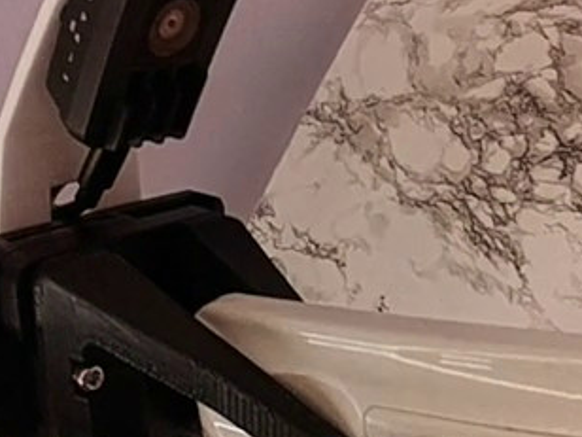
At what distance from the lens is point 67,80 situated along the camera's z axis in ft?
0.475

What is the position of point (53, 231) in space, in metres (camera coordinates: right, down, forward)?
(-0.061, 0.004, 0.161)

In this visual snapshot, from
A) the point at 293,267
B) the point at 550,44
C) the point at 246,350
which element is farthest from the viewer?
the point at 293,267

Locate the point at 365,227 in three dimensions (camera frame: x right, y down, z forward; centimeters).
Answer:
(6.7, 0.8, 58.3)

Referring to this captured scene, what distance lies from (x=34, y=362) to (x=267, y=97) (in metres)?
0.647

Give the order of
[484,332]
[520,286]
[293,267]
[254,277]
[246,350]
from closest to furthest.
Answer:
[484,332] < [246,350] < [254,277] < [520,286] < [293,267]

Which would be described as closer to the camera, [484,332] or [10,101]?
[484,332]

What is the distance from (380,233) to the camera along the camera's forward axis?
56.3 centimetres

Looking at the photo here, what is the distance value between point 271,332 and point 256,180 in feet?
2.148

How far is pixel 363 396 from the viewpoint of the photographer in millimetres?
123

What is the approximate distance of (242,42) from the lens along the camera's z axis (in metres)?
0.739

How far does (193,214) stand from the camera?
179 millimetres

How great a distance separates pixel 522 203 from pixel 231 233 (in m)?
0.331

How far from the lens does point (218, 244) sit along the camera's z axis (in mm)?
174

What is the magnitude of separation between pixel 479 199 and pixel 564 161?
77 millimetres

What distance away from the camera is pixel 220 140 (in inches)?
29.86

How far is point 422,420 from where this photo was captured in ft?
0.375

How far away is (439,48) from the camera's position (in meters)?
0.591

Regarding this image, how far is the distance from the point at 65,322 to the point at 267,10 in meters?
0.658

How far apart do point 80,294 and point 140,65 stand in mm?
53

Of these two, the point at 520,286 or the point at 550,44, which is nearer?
the point at 520,286

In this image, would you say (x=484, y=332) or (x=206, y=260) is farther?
(x=206, y=260)

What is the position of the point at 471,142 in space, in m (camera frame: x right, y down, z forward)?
(0.147, -0.062, 0.517)
